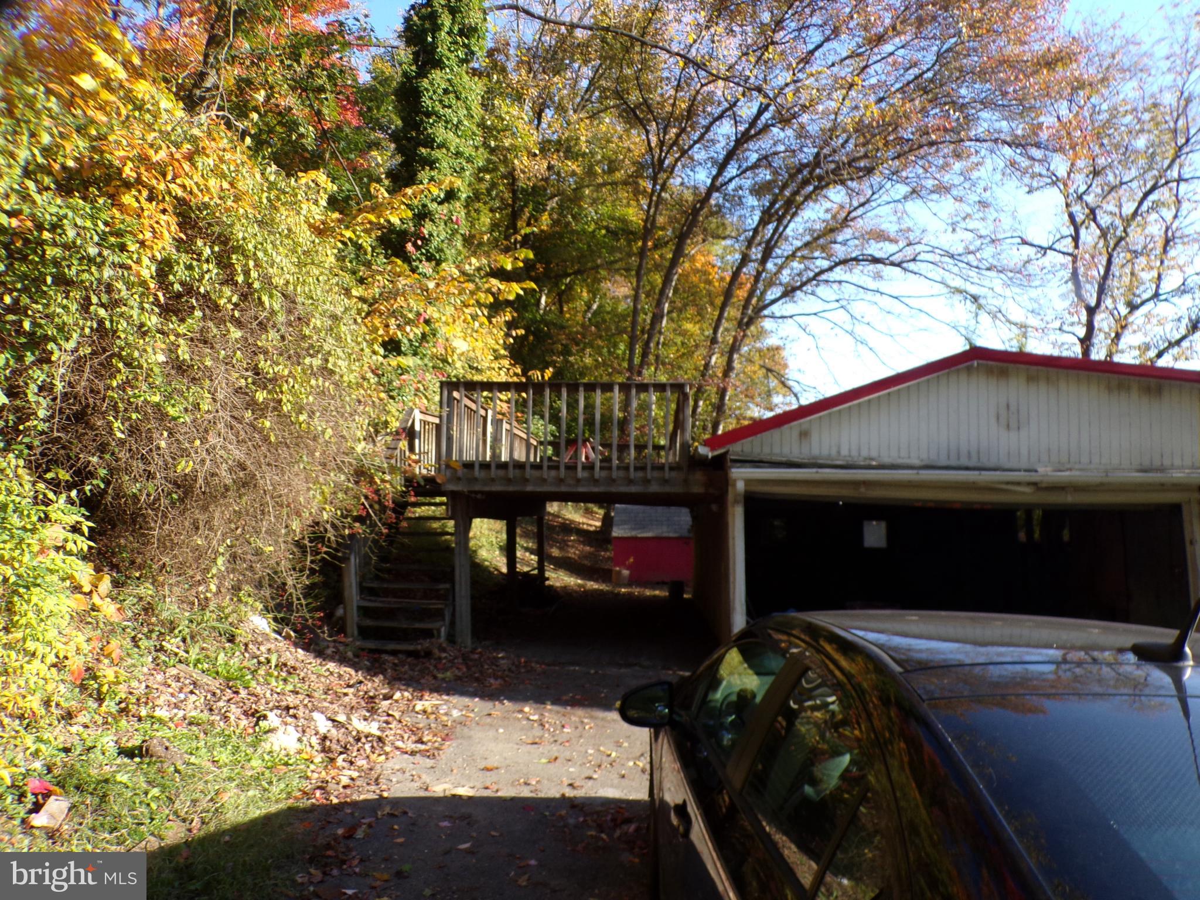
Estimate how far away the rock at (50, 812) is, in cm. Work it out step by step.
Opposite edges: (64, 797), (33, 828)
Real size ≈ 20.9 cm
Size in the image = √((64 - 33)² + (828 - 797)²) = 44 px
Focal length ≈ 830 px
Depth = focal length · real size / size in the image = 830 · 20.9 / 44 = 394.2 cm
